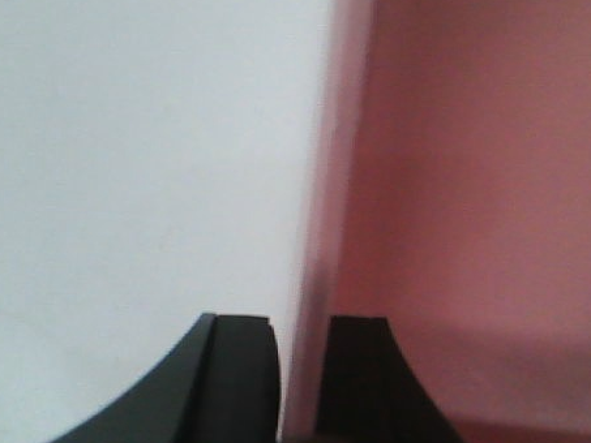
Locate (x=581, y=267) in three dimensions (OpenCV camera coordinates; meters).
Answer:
(0.080, 0.013, 0.184)

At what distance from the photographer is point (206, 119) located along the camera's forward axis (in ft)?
0.622

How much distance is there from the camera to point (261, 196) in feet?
0.640

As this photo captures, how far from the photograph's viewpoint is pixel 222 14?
0.182 meters

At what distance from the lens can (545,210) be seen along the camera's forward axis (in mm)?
181

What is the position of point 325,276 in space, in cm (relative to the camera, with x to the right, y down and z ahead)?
(0.9, 1.7, 19.8)

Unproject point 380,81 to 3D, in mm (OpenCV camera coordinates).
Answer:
(24, -40, 183)

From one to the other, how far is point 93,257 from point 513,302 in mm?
126

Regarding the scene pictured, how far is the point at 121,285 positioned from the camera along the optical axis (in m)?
0.201

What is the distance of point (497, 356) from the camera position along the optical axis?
0.195m

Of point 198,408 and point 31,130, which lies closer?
point 198,408

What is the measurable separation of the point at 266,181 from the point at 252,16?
0.156 ft

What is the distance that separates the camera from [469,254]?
0.615 ft

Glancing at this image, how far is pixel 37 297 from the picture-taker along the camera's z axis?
20.4 centimetres

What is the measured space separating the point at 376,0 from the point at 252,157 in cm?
5.6

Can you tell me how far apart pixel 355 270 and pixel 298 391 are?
9.9 centimetres

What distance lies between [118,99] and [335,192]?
0.069 metres

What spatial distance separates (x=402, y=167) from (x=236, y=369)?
0.341ft

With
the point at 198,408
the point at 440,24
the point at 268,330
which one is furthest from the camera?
the point at 440,24

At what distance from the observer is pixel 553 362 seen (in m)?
0.193

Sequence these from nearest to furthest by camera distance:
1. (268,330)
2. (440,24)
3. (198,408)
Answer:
(198,408)
(268,330)
(440,24)

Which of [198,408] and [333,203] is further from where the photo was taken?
[333,203]
